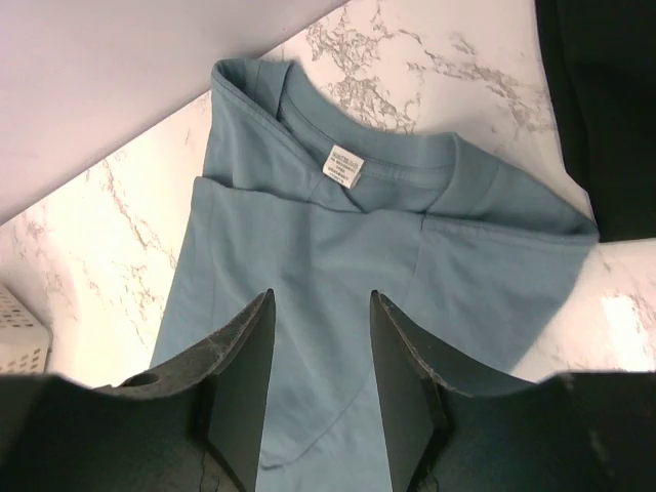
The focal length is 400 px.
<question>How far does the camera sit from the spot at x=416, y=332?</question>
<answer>104 millimetres.</answer>
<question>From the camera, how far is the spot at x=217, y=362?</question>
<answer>That's 85 millimetres.</answer>
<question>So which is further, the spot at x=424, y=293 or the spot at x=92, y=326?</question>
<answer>The spot at x=92, y=326 is further.</answer>
